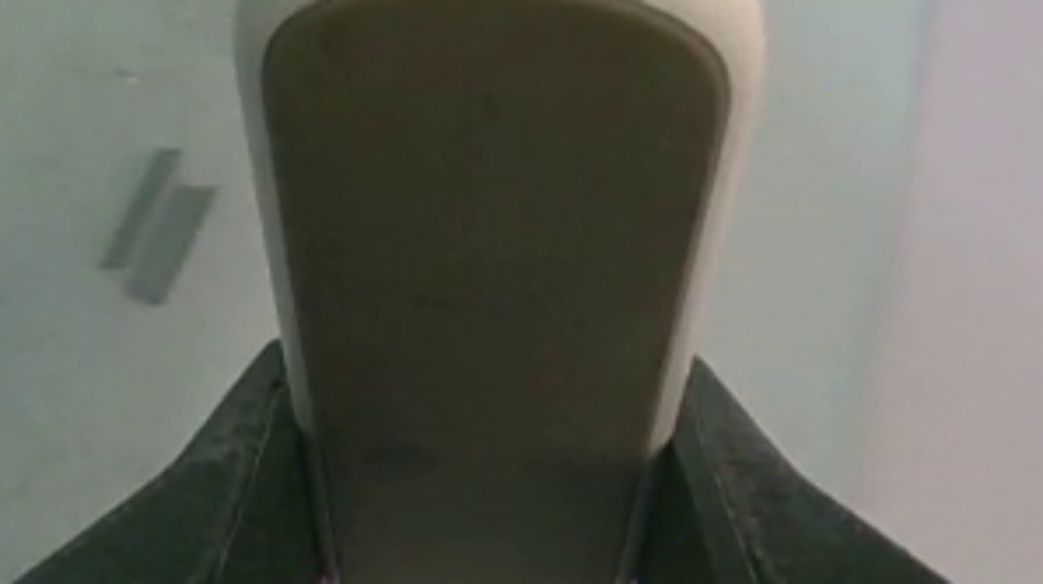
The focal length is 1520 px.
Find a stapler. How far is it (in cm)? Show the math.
Position in the image: (495, 36)
Endpoints: (246, 106), (754, 106)
Size in the image = 754 - 246 = 508 px
Actual size: about 2.8 cm
Depth = focal length * actual size / size in the image = 1520 * 2.8 / 508 = 8.4 cm
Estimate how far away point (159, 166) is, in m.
0.280
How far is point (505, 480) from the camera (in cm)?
11.8
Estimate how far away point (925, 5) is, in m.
0.786
